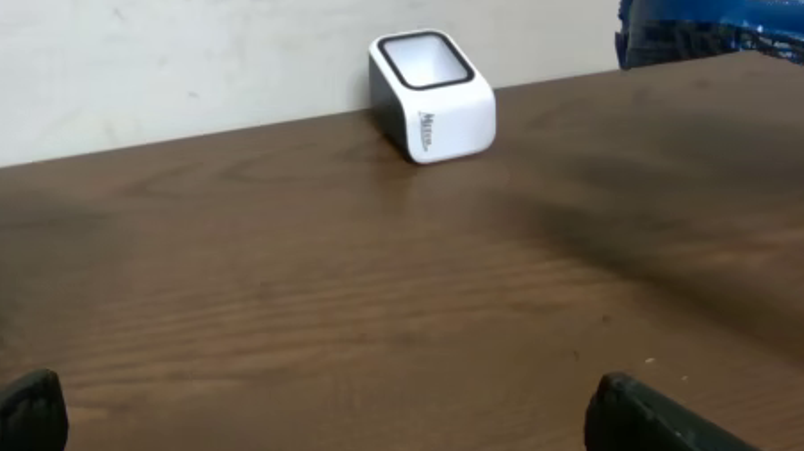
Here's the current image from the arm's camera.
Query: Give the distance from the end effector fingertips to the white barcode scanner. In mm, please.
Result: about 438 millimeters
